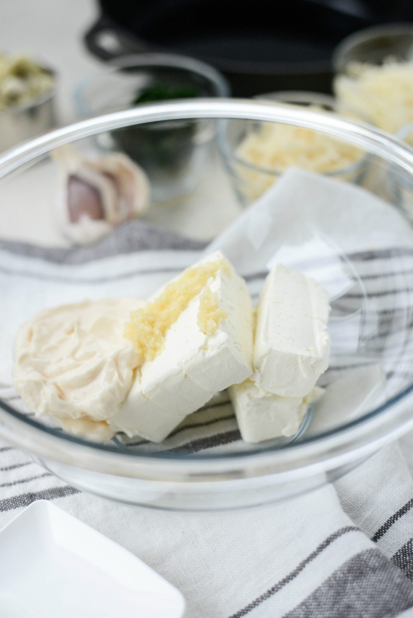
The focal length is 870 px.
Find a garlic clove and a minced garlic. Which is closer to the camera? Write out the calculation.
Garlic clove: at (98, 192), depth ≈ 53.7 cm
Minced garlic: at (173, 306), depth ≈ 39.2 cm
Depths: 39.2 < 53.7
Closer to the camera: minced garlic
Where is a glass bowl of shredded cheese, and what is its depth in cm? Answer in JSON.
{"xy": [286, 147], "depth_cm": 51.4}
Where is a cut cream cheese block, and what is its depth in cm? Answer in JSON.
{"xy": [192, 357], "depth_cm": 37.0}
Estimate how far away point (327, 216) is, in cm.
47.3
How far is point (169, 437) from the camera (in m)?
0.393
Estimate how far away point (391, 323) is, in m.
0.424
